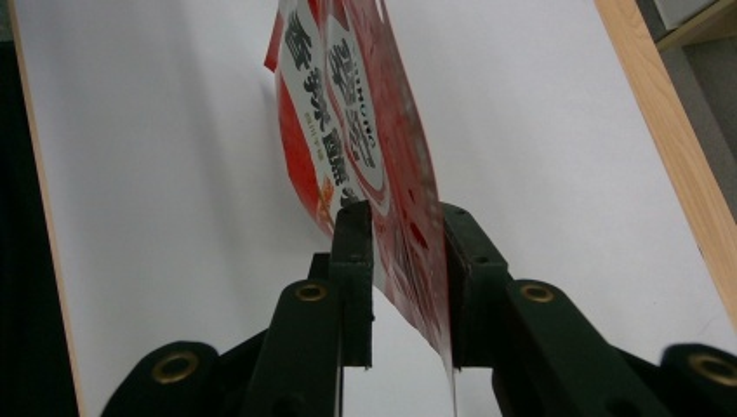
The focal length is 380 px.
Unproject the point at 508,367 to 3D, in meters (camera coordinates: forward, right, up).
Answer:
(0.070, 0.026, -0.030)

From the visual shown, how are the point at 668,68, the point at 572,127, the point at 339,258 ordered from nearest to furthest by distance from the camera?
the point at 339,258 < the point at 572,127 < the point at 668,68

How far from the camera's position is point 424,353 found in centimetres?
26.9

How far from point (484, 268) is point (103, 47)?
310 millimetres

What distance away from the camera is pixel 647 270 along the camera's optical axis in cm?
32.9

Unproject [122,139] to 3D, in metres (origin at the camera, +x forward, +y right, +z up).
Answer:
(0.254, -0.166, 0.046)

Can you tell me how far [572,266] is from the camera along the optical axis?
1.025ft

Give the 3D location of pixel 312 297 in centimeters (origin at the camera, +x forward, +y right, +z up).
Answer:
(6.9, -1.0, -1.7)

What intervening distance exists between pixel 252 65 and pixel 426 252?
0.258 metres

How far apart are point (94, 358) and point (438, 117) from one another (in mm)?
292

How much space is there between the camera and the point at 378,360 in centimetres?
26.0

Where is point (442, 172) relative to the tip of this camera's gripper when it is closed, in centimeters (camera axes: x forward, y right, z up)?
(19.2, 5.1, 3.5)

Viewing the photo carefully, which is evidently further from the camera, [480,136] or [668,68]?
[668,68]

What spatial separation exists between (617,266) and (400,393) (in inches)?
8.55

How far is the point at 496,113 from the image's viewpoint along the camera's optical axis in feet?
1.080

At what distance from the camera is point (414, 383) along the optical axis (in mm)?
263

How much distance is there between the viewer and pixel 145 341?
230 mm

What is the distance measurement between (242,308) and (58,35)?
0.228 m

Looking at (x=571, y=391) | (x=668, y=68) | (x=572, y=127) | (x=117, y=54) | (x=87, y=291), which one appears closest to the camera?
(x=571, y=391)

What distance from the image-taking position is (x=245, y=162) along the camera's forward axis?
26.9cm

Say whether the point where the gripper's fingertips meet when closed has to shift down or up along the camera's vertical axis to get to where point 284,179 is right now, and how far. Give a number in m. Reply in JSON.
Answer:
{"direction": "up", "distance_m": 0.027}

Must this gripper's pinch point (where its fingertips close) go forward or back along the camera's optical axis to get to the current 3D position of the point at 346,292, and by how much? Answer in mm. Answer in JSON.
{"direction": "back", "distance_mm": 37}

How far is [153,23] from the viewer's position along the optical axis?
277 millimetres

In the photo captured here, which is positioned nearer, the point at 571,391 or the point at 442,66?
the point at 571,391

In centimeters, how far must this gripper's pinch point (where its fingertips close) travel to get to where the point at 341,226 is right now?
2.6

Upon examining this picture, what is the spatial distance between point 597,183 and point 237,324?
0.320m

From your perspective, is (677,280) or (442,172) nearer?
(442,172)
